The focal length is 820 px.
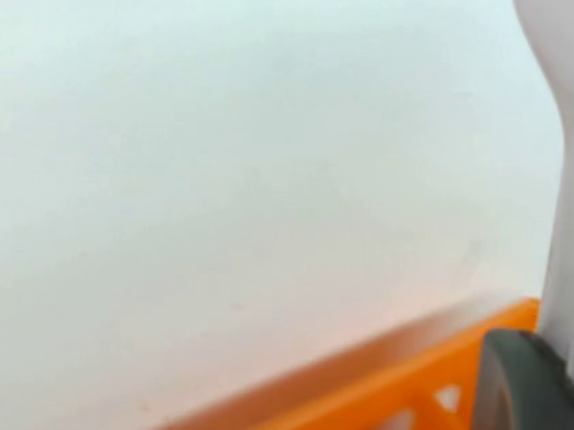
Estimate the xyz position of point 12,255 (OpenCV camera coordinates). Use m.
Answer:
(-0.087, 0.013, 0.261)

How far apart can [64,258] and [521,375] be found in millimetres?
201

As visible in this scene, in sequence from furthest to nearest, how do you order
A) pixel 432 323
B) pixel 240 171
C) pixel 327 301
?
1. pixel 432 323
2. pixel 327 301
3. pixel 240 171

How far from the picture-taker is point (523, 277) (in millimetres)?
415

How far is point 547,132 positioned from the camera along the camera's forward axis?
361 mm

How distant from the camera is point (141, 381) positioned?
32.2cm

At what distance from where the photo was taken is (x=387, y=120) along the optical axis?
1.013 ft

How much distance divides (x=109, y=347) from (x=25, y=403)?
0.035 metres

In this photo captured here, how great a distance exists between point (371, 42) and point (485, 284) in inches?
6.43

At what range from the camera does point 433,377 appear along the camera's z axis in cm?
35.9

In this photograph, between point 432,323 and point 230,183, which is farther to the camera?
point 432,323

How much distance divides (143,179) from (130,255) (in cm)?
3.0

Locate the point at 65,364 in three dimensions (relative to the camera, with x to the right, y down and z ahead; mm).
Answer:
(-80, 54, 298)

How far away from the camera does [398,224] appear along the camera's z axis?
345 millimetres

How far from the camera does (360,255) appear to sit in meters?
0.344

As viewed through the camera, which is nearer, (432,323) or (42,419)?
(42,419)

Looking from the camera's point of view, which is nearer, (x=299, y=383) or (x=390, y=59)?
(x=390, y=59)

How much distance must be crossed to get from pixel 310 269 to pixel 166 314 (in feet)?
0.204

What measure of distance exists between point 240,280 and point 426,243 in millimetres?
92

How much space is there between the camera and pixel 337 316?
360 mm

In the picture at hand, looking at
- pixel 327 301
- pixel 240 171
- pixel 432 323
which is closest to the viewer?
pixel 240 171

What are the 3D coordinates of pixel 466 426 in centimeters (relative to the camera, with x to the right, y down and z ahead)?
(7.6, 8.9, 35.4)

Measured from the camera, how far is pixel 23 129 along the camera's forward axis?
24.2 centimetres
